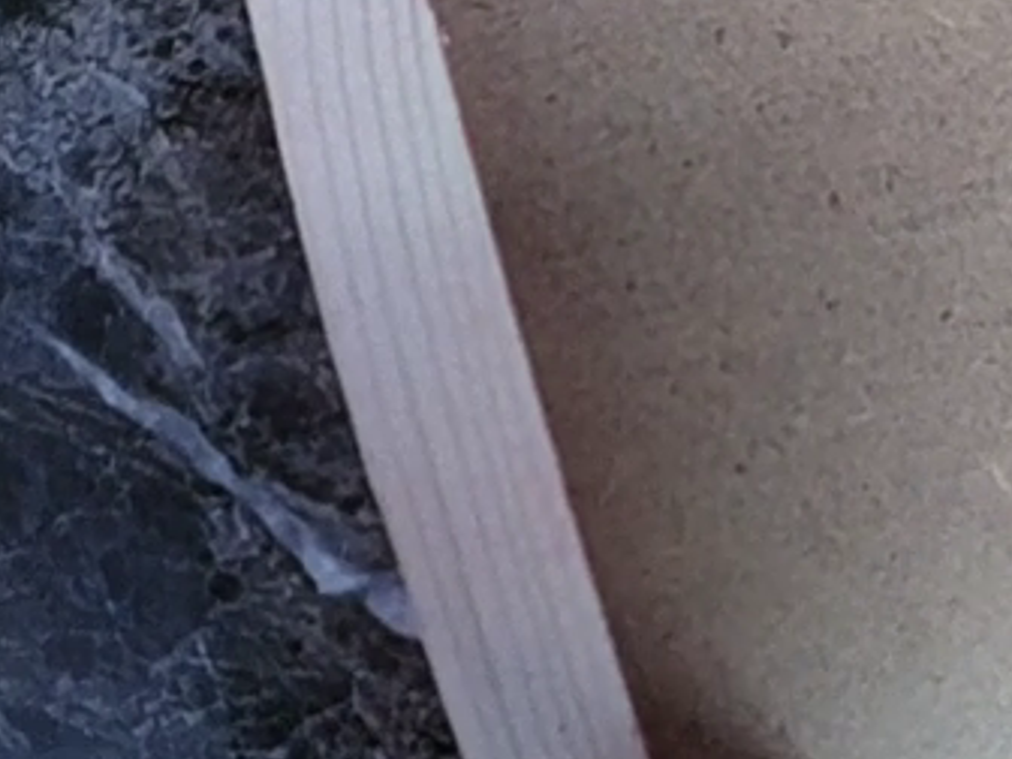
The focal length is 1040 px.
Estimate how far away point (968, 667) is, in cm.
9.7
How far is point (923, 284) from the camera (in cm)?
9.6
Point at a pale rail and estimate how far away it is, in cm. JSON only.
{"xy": [408, 305], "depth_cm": 8.3}
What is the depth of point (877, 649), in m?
0.096
